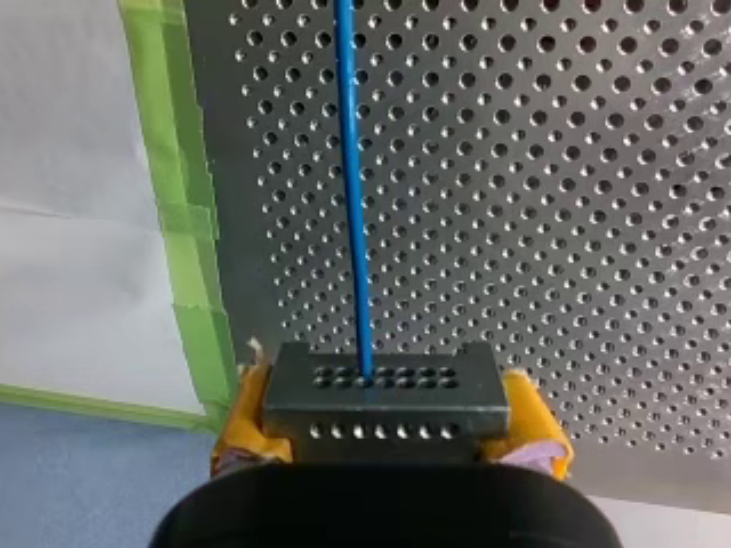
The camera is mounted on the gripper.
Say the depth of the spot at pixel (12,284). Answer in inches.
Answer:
22.8
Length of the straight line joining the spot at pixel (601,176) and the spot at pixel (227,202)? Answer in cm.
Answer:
24.0
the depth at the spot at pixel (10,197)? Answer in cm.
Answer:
52.5
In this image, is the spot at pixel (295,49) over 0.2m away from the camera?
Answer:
yes
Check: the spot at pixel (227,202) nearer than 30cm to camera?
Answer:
no
